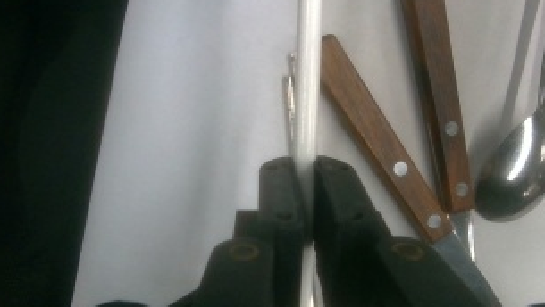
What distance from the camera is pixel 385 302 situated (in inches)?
2.54

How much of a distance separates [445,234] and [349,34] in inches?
3.70

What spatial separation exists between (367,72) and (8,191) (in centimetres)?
20.4

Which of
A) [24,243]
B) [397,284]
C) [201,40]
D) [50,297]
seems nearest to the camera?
[397,284]

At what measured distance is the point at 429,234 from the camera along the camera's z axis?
0.535 feet

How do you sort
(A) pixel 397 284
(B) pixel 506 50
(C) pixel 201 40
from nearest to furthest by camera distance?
(A) pixel 397 284 → (C) pixel 201 40 → (B) pixel 506 50

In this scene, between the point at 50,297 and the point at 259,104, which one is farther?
the point at 50,297

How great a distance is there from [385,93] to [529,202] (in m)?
0.084

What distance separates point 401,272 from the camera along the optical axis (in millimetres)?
63

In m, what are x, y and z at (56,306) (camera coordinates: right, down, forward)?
(-0.162, 0.115, 0.285)

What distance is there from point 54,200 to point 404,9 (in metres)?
0.214

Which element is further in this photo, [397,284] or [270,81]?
[270,81]

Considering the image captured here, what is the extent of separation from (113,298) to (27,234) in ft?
0.378

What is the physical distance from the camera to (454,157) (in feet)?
0.539

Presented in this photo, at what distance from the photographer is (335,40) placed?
0.150 meters

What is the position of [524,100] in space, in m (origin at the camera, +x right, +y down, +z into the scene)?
(0.117, -0.024, 0.180)

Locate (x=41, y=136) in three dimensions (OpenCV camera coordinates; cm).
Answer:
(-12.9, -0.9, 21.5)

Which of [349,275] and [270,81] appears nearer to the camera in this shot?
[349,275]

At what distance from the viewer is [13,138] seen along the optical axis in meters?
0.209

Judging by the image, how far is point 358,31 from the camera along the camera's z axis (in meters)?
0.164

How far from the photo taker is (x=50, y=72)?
8.30 inches

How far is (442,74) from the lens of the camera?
16.1 centimetres

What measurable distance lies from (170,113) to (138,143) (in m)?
0.017
